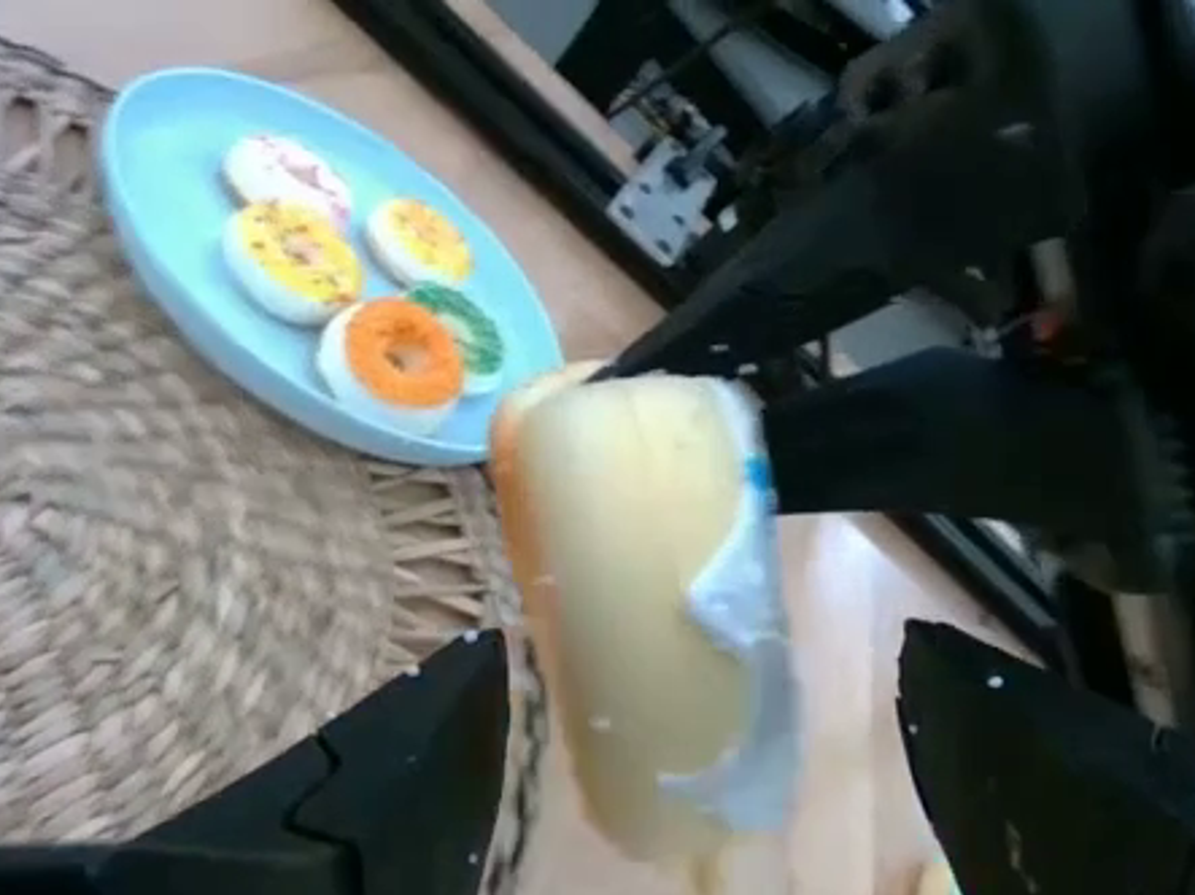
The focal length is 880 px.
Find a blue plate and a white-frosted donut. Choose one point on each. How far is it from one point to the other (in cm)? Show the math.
Blue plate: pixel (192, 109), depth ≈ 31.1 cm
White-frosted donut: pixel (276, 171), depth ≈ 31.8 cm
Gap across the image ≈ 3.4 cm
Depth gap = 31.8 − 31.1 = 0.7 cm
Distance = √(gap across the image² + depth gap²) = √(3.4² + 0.7²) = 3.5 cm
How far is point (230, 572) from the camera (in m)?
0.240
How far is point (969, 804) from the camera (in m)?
0.088
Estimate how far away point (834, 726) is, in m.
0.398
